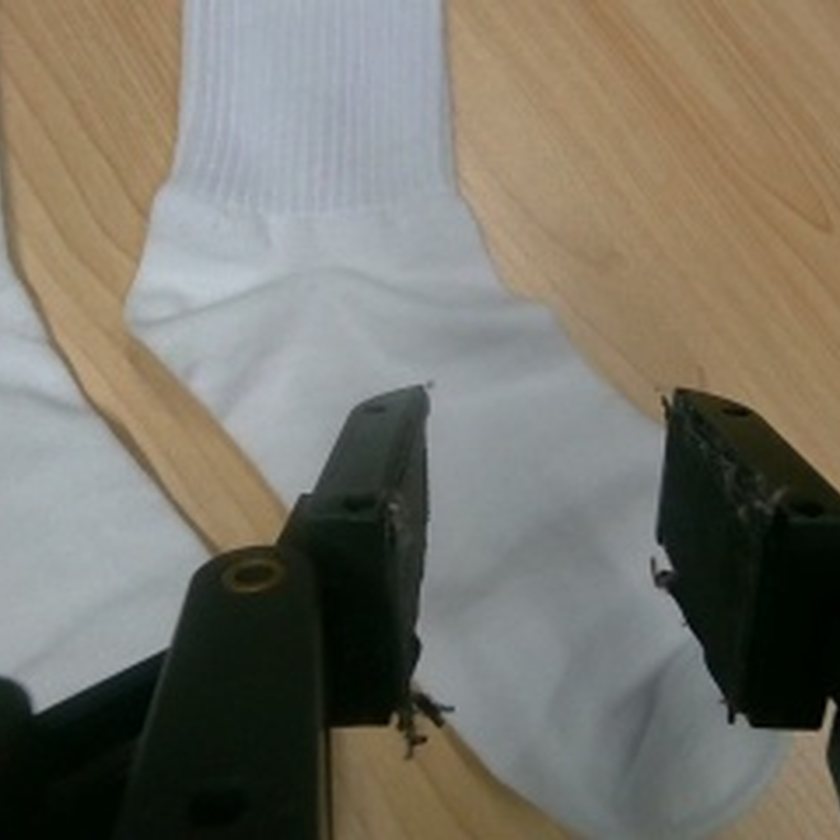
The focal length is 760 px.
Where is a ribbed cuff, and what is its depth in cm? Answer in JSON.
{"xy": [316, 124], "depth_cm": 20.2}
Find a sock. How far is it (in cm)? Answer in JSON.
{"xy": [320, 299], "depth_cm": 19.1}
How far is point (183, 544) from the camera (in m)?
0.173
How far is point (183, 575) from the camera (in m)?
0.171
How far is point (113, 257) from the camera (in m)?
0.187
